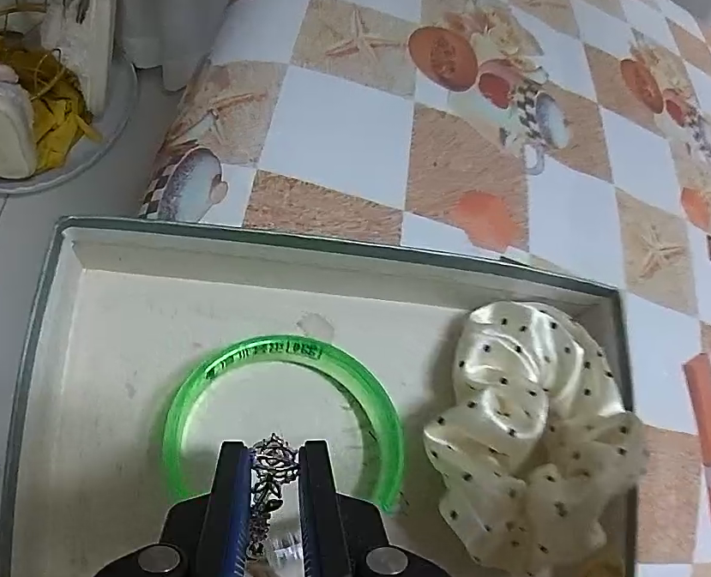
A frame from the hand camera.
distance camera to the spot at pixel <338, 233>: 0.21 meters
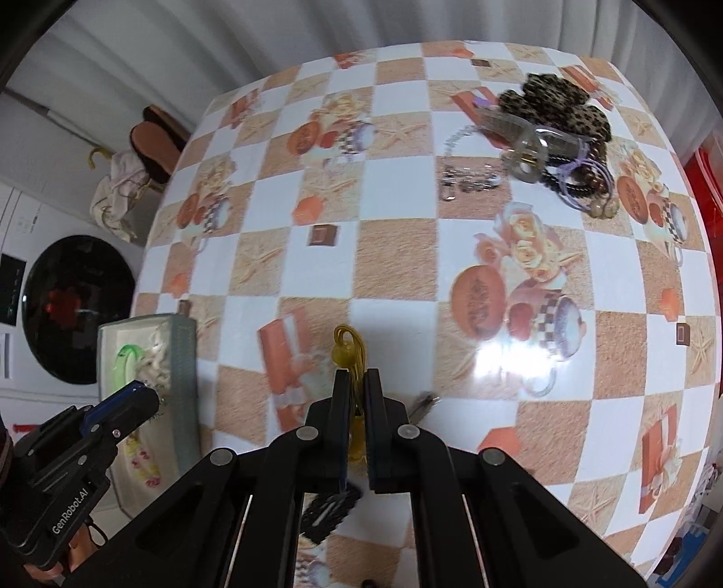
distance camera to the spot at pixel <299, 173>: 0.26 meters
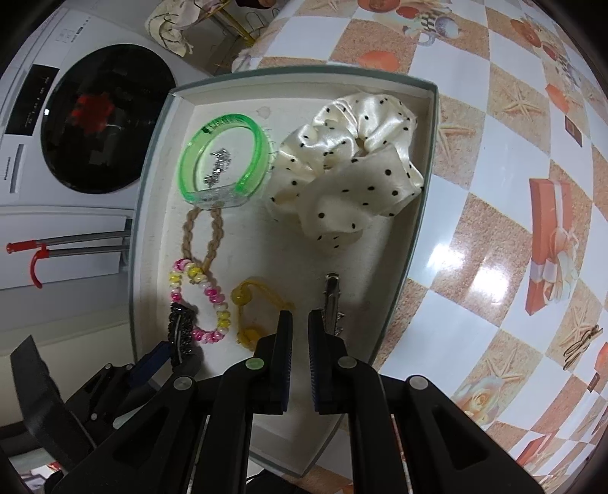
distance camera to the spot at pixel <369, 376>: 0.07 meters
